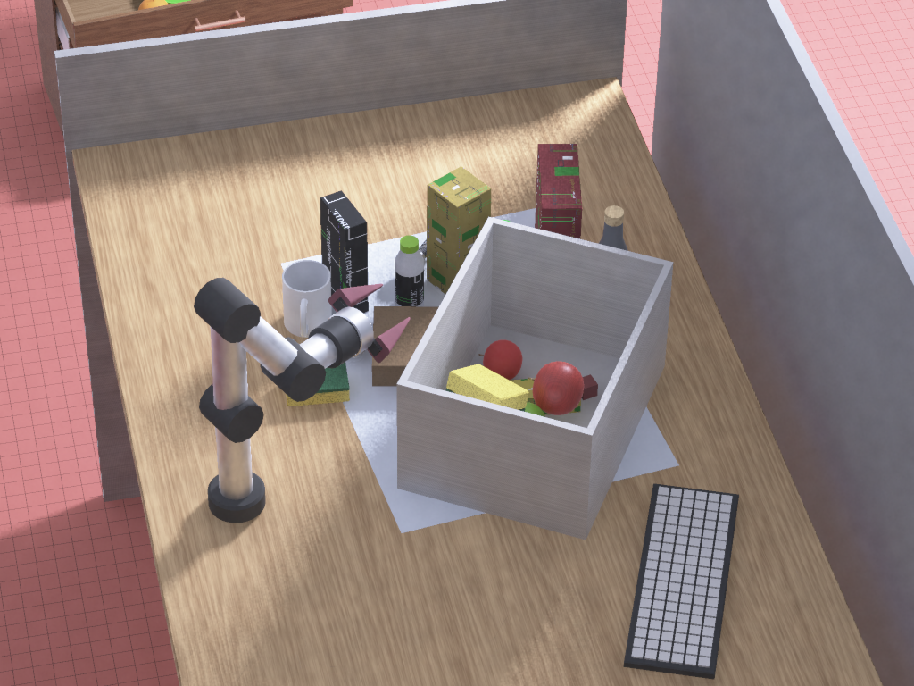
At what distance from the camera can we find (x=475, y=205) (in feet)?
14.622

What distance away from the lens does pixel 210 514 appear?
421.7 cm

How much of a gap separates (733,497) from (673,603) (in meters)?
0.239

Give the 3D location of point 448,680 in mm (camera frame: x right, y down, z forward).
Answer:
(-12, 477, 3989)

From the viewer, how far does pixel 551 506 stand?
4165 millimetres

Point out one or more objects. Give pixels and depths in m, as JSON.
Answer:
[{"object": "mug", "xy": [305, 296], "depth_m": 4.442}, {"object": "bottle", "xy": [409, 273], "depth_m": 4.484}]

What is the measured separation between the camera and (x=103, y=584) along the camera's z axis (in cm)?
528.0

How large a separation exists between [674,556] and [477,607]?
304 millimetres

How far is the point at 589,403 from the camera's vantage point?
439.5 centimetres

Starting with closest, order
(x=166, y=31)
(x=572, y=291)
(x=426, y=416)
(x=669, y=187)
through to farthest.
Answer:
(x=426, y=416) → (x=572, y=291) → (x=669, y=187) → (x=166, y=31)

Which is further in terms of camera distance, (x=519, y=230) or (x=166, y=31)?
(x=166, y=31)

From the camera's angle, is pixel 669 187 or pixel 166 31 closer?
pixel 669 187

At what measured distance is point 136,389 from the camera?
14.477 feet

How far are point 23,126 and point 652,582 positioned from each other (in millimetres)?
2635

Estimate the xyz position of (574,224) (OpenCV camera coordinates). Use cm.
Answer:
(18.5, -18.7, 444.9)

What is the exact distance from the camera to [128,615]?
17.141 ft

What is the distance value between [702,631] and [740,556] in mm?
175

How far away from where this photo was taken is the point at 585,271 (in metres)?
4.373
